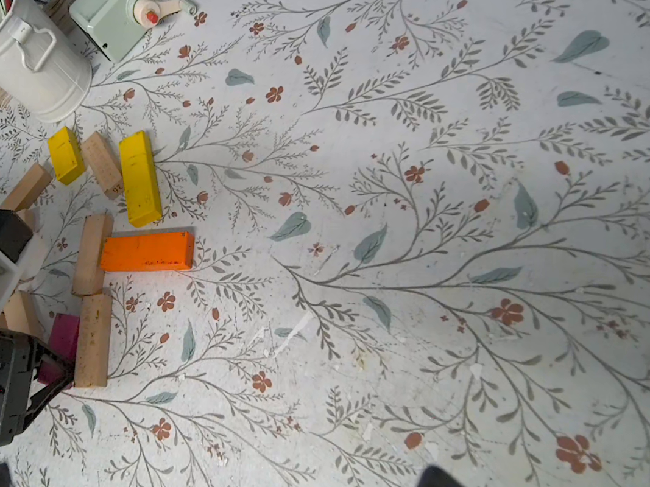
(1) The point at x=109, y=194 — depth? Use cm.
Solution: 36.8 cm
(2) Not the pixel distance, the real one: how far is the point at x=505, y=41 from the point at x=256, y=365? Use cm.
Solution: 29.3 cm
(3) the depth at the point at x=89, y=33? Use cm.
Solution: 39.2 cm
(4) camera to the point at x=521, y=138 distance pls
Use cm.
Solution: 33.0 cm
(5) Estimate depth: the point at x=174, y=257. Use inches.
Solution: 12.9 in
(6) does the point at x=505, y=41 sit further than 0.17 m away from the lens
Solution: Yes
